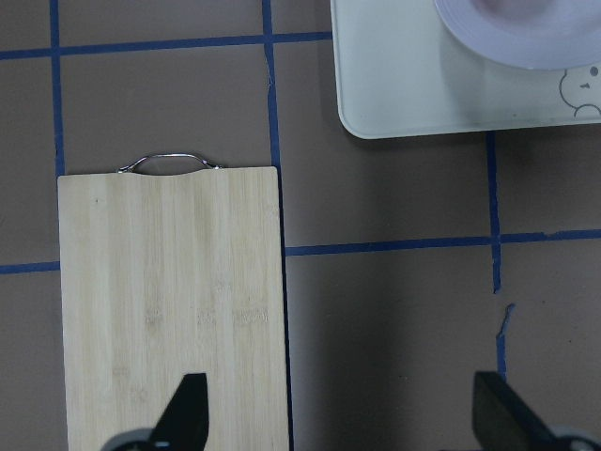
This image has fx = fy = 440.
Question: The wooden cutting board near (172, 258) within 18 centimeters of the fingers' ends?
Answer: No

